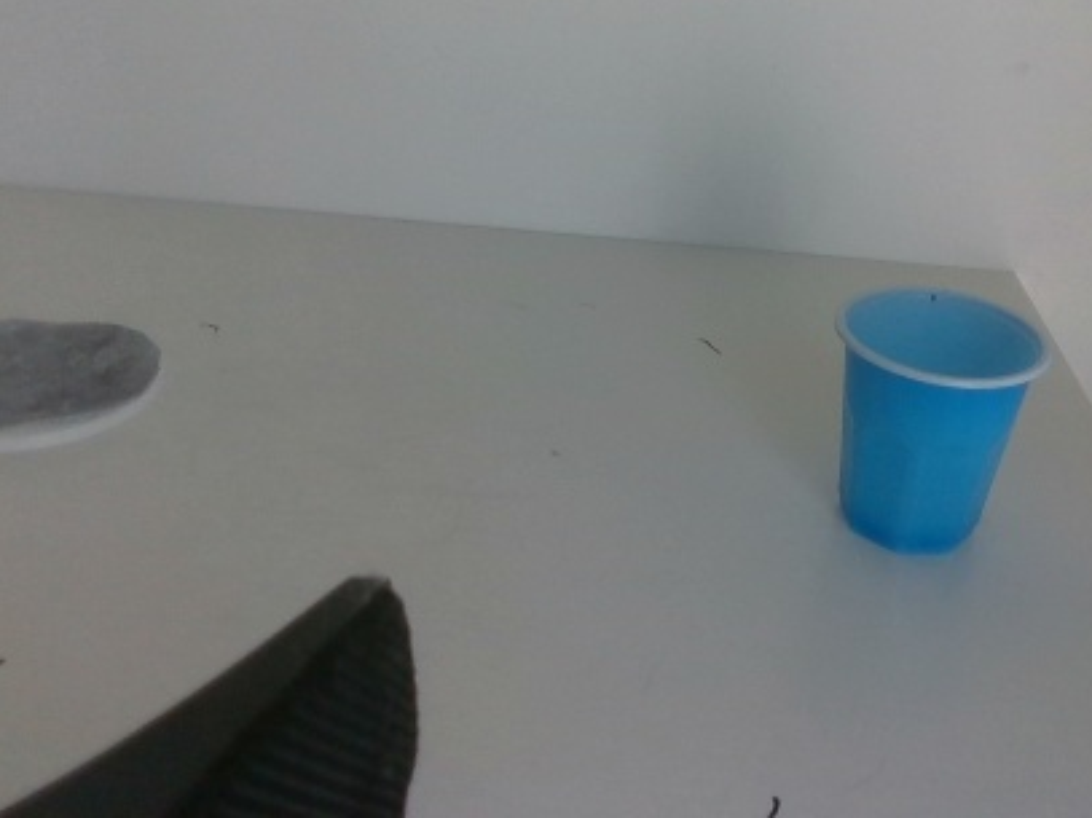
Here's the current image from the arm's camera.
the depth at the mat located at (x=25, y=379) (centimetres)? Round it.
46 centimetres
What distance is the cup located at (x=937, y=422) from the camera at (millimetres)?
383 millimetres
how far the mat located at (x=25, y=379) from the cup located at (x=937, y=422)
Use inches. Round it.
13 inches
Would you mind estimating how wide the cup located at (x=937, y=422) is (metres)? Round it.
0.06 metres
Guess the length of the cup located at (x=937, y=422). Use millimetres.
92 millimetres
